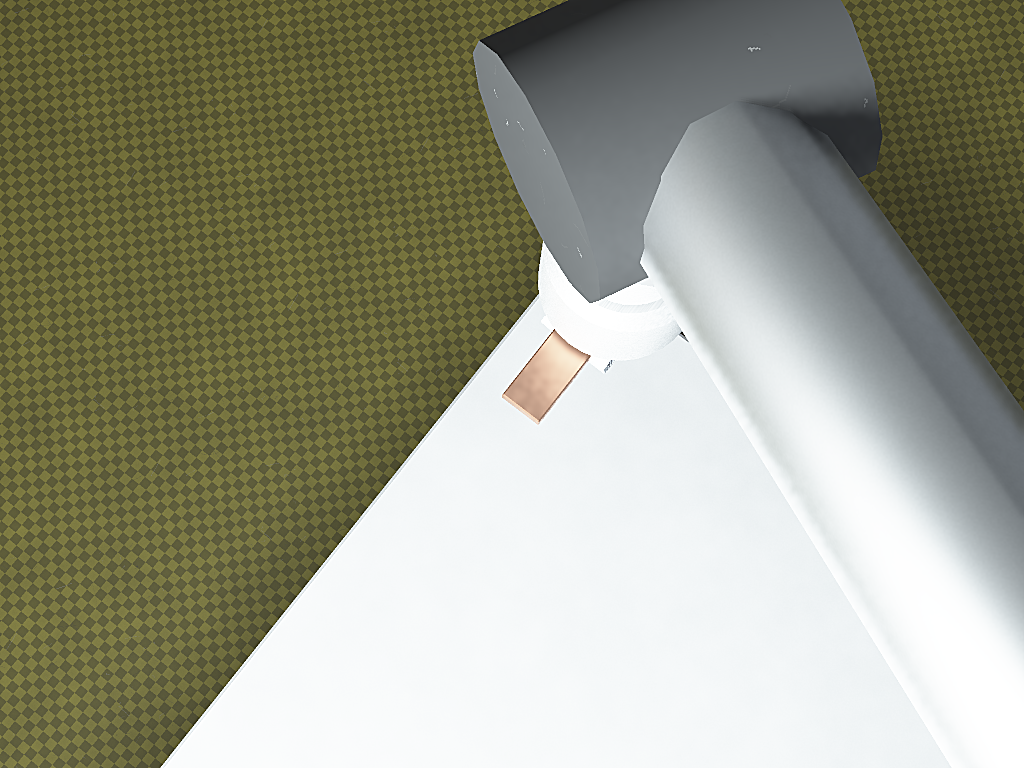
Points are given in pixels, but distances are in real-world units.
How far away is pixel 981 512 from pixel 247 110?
1.627 metres

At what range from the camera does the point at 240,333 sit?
6.110ft

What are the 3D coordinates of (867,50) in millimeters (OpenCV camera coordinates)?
(386, -362, 1944)

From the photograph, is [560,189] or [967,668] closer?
[967,668]

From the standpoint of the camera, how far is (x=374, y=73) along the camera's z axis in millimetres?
1929

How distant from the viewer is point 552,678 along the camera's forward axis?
1005 mm

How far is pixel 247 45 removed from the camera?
193.4 centimetres

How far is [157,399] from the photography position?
72.65 inches

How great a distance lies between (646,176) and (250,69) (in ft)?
5.142

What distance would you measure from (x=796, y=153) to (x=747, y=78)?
0.071ft

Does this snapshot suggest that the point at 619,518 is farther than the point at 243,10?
No

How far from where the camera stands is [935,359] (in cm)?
38.7

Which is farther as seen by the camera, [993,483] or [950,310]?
[950,310]

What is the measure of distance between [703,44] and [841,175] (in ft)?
0.146

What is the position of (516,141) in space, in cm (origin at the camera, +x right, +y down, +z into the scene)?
(0.1, -6.1, 45.4)

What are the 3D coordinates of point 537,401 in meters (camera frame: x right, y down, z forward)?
(0.009, 0.006, 0.618)

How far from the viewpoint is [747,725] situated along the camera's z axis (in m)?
1.001

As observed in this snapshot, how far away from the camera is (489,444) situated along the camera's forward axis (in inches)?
40.73

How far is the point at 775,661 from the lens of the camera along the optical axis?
1.009m

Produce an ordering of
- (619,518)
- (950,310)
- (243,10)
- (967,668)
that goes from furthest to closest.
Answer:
1. (243,10)
2. (619,518)
3. (950,310)
4. (967,668)

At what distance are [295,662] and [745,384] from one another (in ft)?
2.117

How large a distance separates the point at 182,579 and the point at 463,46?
641 millimetres

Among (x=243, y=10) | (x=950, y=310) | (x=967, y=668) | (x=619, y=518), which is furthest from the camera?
(x=243, y=10)
